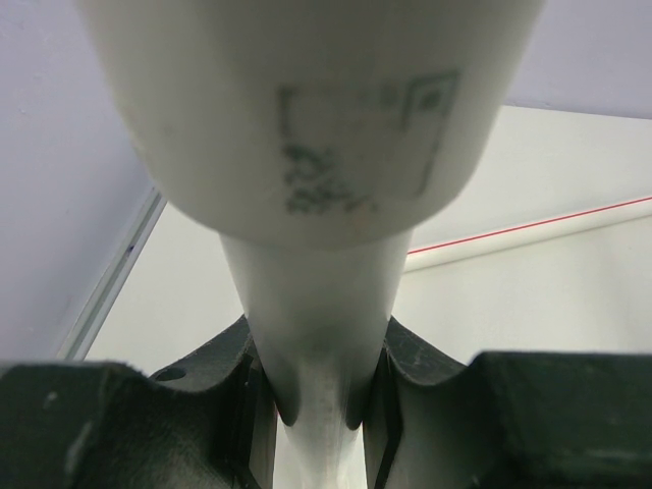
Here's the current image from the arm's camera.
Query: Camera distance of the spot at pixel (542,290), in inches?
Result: 16.1
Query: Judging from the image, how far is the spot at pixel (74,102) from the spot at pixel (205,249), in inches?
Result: 7.9
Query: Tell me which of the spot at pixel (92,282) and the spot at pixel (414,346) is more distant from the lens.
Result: spot at pixel (92,282)
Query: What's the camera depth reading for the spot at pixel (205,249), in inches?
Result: 17.6
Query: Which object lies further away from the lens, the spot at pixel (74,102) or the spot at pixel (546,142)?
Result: spot at pixel (546,142)
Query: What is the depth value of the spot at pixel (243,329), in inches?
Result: 4.1
